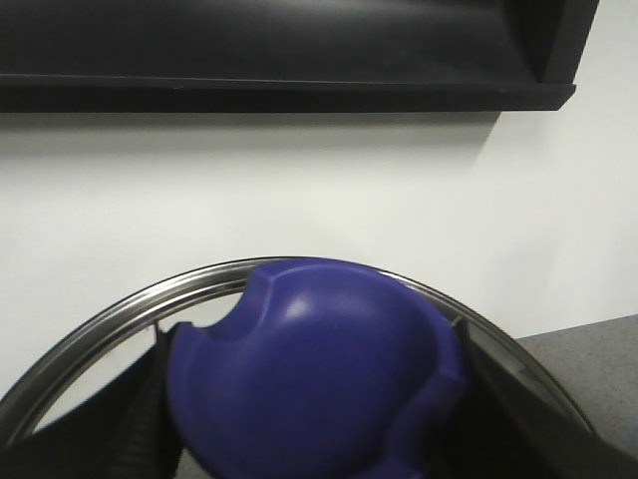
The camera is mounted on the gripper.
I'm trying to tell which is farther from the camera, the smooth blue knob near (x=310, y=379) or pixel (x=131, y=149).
Pixel (x=131, y=149).
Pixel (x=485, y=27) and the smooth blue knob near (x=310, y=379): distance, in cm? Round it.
Approx. 37 centimetres.
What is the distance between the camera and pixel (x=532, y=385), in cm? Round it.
Approx. 9 centimetres.
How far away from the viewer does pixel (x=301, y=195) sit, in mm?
Approx. 426 millimetres.
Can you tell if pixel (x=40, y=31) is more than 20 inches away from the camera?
No.
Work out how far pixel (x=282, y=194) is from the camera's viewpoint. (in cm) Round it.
Approx. 42 centimetres.
